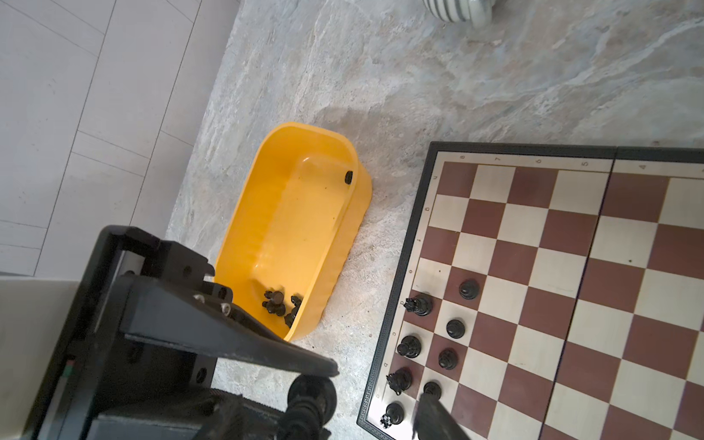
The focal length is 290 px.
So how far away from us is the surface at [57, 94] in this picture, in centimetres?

46.1 centimetres from the camera.

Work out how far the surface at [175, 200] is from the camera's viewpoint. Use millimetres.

646 millimetres or so.

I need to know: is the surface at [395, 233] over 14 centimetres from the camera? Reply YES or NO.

YES

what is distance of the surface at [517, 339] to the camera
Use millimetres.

Roughly 246 millimetres from the viewpoint.

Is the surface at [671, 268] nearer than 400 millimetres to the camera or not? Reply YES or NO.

YES

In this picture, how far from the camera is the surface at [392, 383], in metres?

0.255 metres, roughly.

